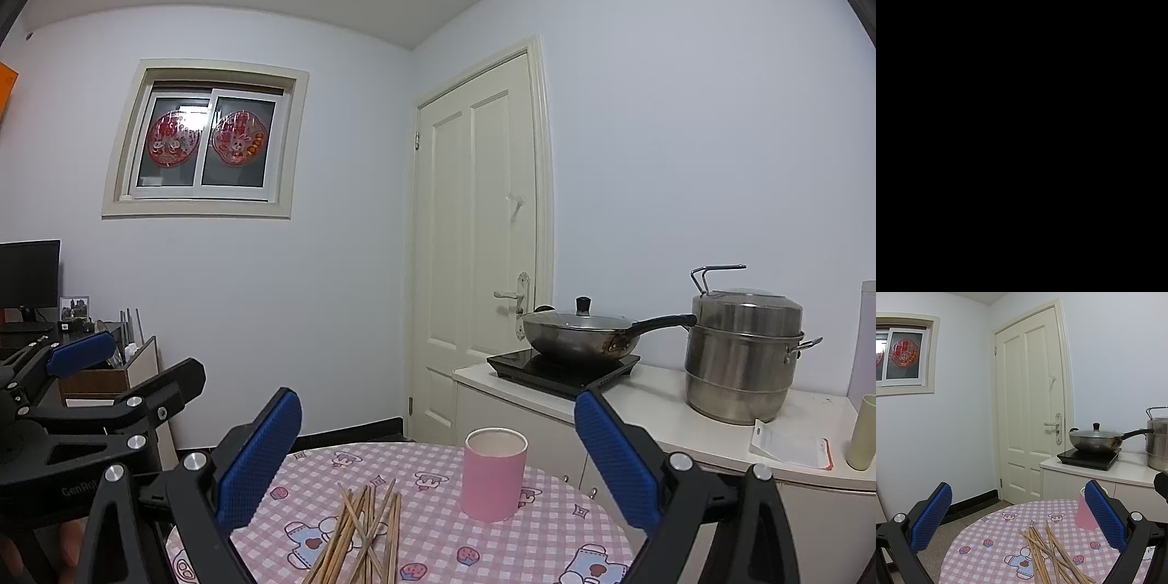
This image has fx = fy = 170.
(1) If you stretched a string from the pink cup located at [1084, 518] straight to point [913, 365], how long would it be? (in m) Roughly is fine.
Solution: Somewhere around 1.8 metres.
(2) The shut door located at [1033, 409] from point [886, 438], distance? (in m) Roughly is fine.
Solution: They're about 1.4 metres apart.
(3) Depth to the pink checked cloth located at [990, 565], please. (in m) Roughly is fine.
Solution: I'd say 0.3 metres.
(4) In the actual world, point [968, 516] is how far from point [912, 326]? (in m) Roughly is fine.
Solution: It comes to 2.1 metres.
